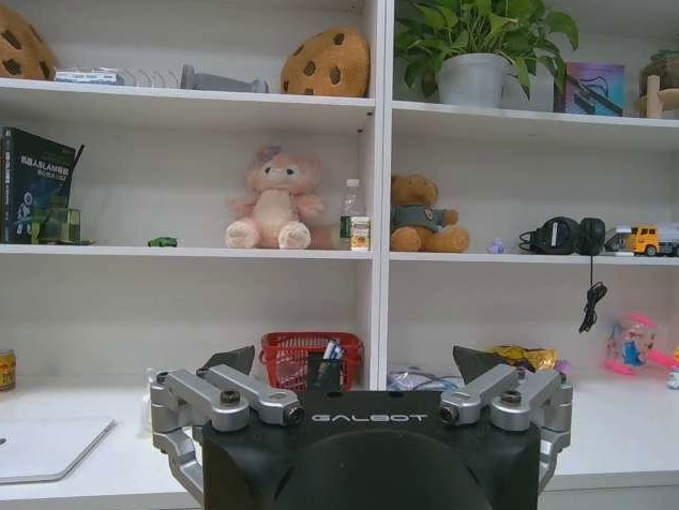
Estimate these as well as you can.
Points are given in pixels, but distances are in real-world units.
**Question:** Any idea how far the point at column 283, row 379 is from the point at column 405, row 85?
**Answer:** 83.8 centimetres

**Question:** Work out how far the point at column 646, row 143 is from the camera's viewpoint.
**Answer:** 118.4 centimetres

**Question:** Judge whether the point at column 68, row 93 lies more than 40 centimetres away from the camera. Answer yes or no.
**Answer:** Yes

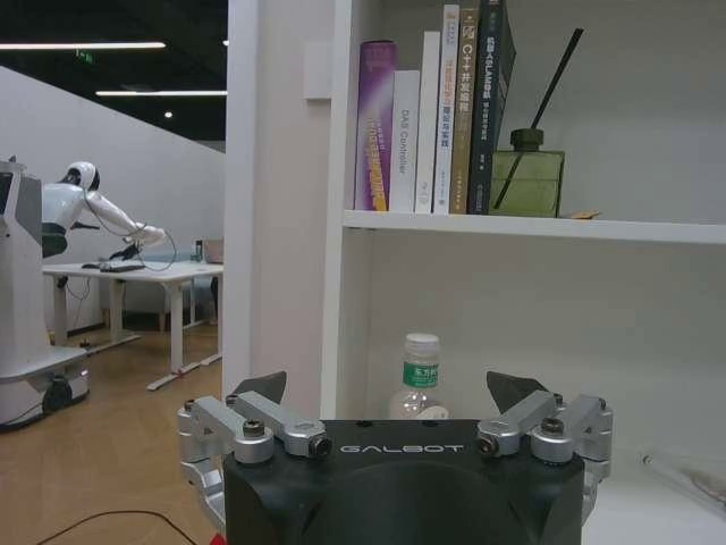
**Question:** Any idea how far the point at column 355, row 50 is from the point at column 184, row 526?
**Answer:** 170.9 centimetres

**Question:** Work out how far the point at column 355, row 50 is from the camera's viewpoint.
**Answer:** 50.7 centimetres

**Question:** Judge whether the point at column 184, row 526 lies more than 200 centimetres away from the camera. Answer yes or no.
**Answer:** No

